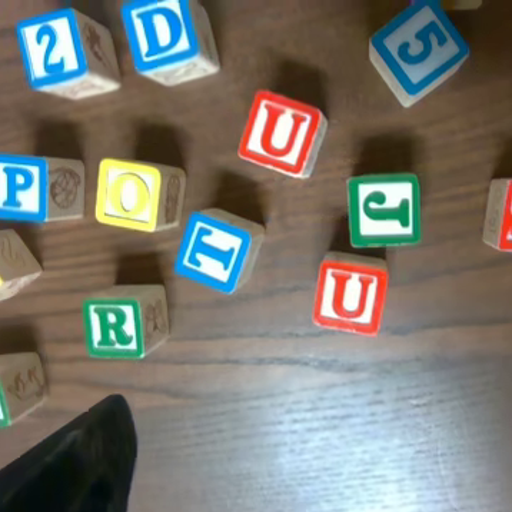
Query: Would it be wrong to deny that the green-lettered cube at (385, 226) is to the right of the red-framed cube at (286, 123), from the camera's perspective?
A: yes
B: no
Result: A
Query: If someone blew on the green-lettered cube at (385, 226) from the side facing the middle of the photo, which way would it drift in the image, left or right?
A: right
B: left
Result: A
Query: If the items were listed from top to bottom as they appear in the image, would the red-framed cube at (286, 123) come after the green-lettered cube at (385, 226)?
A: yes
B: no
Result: B
